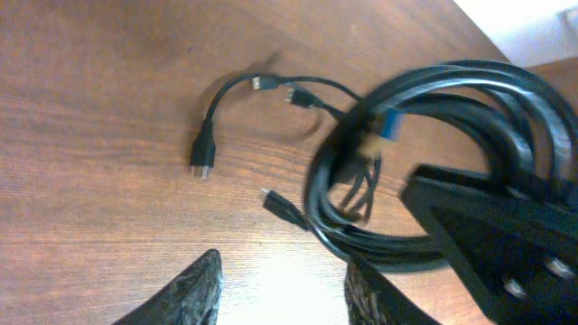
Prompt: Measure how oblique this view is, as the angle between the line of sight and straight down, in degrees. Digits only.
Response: 37

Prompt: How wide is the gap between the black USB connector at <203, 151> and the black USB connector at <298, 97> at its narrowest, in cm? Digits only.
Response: 9.8

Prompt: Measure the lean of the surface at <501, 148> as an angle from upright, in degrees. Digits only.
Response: 12

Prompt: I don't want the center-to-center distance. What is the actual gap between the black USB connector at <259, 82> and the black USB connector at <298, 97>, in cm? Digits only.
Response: 1.7

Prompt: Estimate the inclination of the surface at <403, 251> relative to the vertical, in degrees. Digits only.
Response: 53

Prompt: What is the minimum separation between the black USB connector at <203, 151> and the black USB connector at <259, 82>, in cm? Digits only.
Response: 6.3

